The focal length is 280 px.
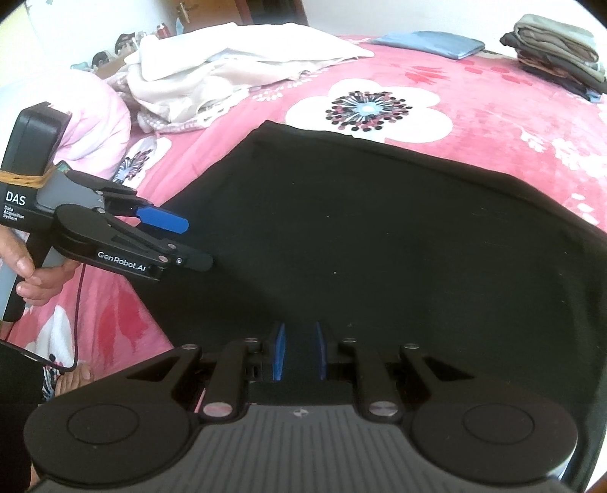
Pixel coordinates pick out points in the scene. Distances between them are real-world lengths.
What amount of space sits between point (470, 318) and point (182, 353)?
0.164 m

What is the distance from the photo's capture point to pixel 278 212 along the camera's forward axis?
264mm

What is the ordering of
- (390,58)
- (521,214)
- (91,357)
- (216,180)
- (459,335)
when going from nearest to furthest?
(459,335)
(521,214)
(91,357)
(216,180)
(390,58)

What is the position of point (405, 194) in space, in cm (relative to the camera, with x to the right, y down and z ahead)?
(9.3, -5.5, 23.6)

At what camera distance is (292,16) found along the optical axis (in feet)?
5.432

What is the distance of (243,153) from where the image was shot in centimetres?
34.9

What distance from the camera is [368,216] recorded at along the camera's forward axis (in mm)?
233

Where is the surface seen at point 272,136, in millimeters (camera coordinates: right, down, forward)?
(-41, -162, 355)

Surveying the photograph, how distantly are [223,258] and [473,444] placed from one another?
9.23 inches

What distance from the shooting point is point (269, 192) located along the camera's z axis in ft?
0.935

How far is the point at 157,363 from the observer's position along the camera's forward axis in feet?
0.229

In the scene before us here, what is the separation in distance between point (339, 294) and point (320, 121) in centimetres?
28.3

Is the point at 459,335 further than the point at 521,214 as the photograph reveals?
No

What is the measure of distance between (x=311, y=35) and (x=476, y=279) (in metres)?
0.630

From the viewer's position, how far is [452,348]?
5.76 inches

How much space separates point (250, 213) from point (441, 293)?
189 millimetres

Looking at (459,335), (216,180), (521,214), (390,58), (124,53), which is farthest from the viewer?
(124,53)

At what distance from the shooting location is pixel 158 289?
25.0 centimetres

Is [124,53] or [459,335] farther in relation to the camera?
[124,53]

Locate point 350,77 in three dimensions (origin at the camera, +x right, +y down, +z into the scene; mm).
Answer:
(95, -353, 465)

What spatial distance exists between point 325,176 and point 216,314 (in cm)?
17.1

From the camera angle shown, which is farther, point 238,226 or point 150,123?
point 150,123

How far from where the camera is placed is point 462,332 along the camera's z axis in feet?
0.492
